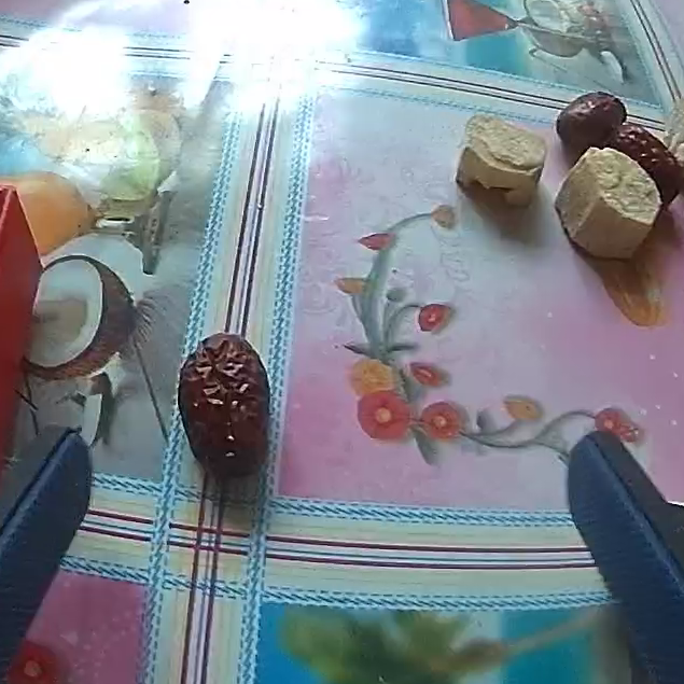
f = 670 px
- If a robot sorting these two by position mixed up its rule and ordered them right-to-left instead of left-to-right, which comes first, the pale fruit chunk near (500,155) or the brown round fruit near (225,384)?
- The pale fruit chunk.
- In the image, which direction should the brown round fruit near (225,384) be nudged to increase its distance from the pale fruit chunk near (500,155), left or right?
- Left.
